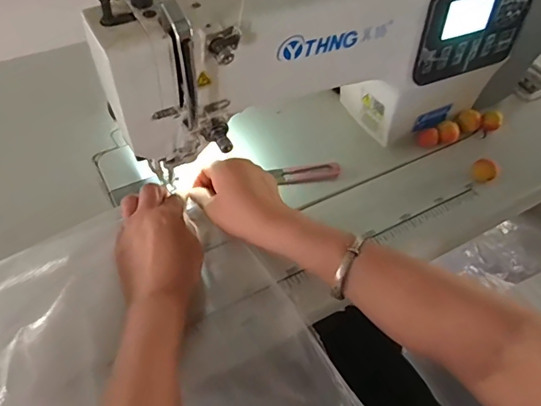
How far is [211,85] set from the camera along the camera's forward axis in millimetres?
401

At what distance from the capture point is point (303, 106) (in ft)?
2.003

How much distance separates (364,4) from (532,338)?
30.8 cm

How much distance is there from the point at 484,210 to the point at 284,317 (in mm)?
272

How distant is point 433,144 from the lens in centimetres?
59.6

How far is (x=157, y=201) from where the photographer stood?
1.573 ft

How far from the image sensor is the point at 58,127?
2.073 ft

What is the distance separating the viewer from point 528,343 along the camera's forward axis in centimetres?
33.7

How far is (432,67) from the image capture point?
19.71 inches

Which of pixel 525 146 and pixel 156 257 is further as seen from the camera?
pixel 525 146

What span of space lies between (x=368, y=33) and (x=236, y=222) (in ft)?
0.706

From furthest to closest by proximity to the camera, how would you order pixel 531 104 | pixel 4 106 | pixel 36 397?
pixel 531 104 → pixel 4 106 → pixel 36 397

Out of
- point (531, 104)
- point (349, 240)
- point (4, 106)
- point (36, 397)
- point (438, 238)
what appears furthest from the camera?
point (531, 104)

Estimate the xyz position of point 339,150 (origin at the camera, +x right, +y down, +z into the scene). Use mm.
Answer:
(89, -69, 617)

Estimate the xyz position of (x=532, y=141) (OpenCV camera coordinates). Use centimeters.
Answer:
(37.2, -8.8, 67.2)

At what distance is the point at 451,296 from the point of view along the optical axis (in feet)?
1.250

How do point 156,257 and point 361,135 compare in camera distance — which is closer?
point 156,257

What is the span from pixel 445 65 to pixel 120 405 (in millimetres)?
444

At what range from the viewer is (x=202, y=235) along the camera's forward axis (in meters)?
0.500

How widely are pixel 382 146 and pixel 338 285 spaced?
25.0 centimetres

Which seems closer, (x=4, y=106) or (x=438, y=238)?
(x=438, y=238)

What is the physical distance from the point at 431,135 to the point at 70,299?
0.449 m

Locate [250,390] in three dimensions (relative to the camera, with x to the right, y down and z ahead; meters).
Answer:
(-0.018, 0.170, 0.440)
